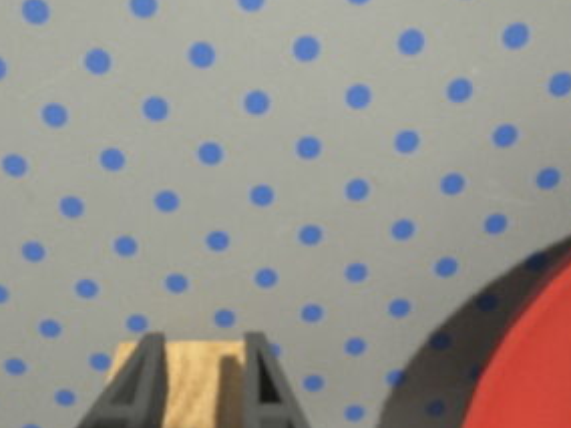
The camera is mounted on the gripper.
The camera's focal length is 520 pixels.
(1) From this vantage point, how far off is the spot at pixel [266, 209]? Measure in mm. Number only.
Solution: 127
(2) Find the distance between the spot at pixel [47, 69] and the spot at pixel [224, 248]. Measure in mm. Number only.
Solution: 59
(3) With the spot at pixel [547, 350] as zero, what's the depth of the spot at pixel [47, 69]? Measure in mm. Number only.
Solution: -39
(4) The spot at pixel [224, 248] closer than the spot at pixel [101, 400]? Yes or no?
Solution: No
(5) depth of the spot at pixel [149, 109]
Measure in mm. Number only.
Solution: 113
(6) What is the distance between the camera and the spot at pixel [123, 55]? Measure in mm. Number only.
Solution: 108
